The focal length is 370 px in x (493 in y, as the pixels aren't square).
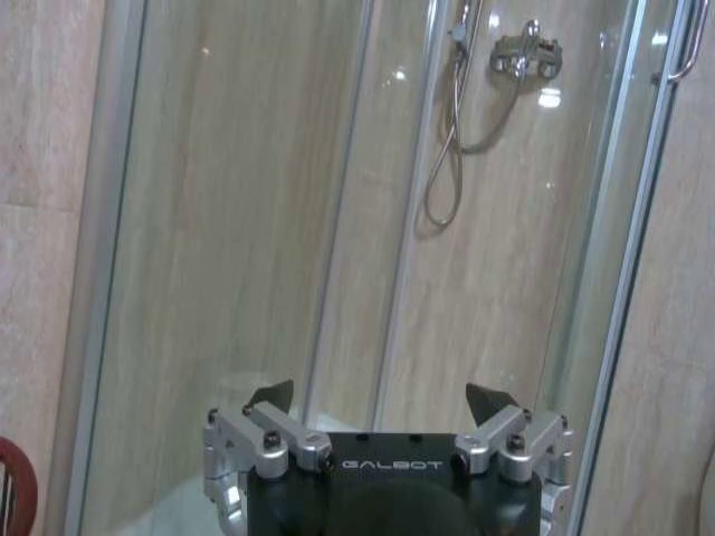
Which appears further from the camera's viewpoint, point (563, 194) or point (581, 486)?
point (563, 194)

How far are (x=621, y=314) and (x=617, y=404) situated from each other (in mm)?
457

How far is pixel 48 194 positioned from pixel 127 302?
0.15 metres

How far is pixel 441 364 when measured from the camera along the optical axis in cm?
123.1

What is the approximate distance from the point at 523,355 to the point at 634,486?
414mm

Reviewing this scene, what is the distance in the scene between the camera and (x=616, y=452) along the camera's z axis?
3.592 feet

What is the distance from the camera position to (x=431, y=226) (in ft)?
4.08

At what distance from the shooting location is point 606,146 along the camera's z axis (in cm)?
108.6

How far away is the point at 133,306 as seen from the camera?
0.59 metres

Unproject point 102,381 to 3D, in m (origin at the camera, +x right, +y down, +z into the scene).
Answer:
(-0.435, 0.138, 0.598)

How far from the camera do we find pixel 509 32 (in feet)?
3.89

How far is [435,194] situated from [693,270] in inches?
29.75

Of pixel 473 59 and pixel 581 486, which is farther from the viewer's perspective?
pixel 473 59

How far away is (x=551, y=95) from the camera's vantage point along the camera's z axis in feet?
3.77

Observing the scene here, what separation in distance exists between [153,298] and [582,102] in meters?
1.23

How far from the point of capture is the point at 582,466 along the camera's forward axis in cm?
77.2

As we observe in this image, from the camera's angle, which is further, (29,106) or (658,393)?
(658,393)

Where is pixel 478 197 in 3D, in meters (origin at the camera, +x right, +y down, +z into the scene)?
(0.378, -0.183, 1.203)

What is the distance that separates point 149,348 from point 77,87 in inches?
11.94

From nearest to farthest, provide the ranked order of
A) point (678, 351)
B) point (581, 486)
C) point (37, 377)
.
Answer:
point (37, 377) < point (581, 486) < point (678, 351)

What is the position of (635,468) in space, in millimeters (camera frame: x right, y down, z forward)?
(806, 443, 1081)

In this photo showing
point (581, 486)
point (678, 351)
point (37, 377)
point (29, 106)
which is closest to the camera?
point (29, 106)

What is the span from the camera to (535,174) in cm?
115.9
